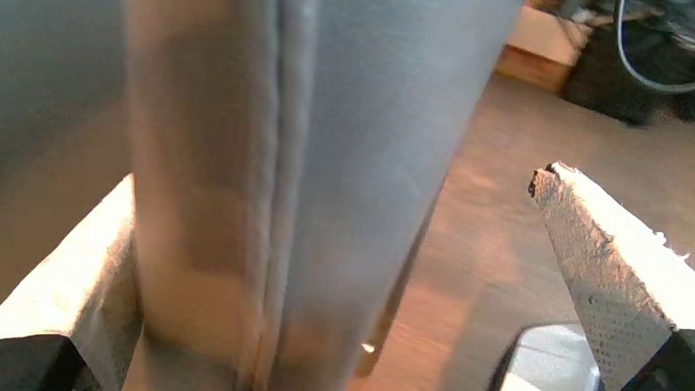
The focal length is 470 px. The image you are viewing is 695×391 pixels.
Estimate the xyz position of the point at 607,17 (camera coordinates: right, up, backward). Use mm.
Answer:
(733, 502, -1381)

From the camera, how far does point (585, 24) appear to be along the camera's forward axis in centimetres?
139.0

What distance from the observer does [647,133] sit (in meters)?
1.49

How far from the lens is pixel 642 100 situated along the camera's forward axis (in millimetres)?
1432

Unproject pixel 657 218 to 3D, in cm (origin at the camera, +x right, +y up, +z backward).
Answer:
(76.6, -5.9, -120.9)

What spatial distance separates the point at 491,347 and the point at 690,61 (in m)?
1.04

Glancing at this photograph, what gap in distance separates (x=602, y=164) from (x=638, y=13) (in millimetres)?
423

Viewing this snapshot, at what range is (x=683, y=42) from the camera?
1314mm

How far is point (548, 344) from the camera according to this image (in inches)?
23.26

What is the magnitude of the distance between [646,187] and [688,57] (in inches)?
14.56

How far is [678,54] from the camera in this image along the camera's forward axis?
1.33 m

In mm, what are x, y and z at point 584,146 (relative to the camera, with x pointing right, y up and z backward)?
(674, 138, -1385)

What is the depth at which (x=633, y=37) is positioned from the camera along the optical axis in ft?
4.39

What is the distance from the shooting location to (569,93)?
4.899ft

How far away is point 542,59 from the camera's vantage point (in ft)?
4.71
